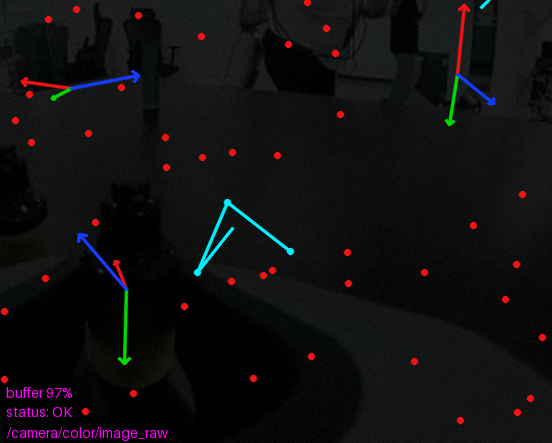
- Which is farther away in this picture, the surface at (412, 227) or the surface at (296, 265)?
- The surface at (412, 227).
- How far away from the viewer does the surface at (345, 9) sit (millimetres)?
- 1055 mm.
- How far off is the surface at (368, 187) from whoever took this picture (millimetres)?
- 299 mm.
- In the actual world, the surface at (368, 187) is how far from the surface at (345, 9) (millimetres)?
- 1056 mm.
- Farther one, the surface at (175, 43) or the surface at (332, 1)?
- The surface at (175, 43).
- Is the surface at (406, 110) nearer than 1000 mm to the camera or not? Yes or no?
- Yes.
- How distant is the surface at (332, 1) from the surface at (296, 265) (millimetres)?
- 1173 mm.
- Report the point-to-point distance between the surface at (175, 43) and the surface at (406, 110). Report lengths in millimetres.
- 3465 mm.
